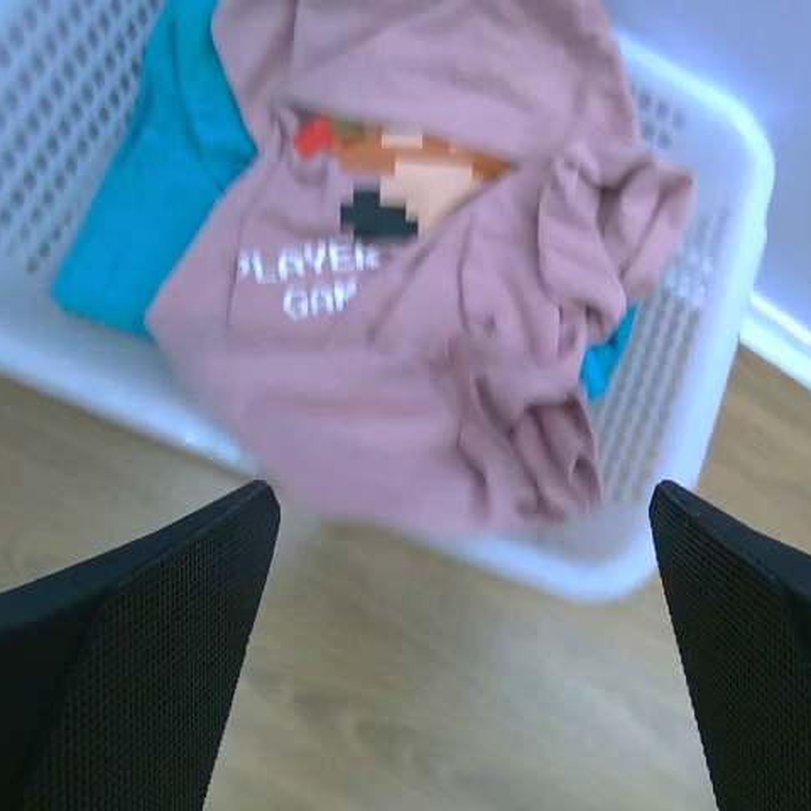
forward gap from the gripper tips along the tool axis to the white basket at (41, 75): 219 mm.
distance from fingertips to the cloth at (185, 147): 303 mm.
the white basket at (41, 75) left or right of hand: Left.
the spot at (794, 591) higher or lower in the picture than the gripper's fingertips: Lower.
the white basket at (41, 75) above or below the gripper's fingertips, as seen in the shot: Above.
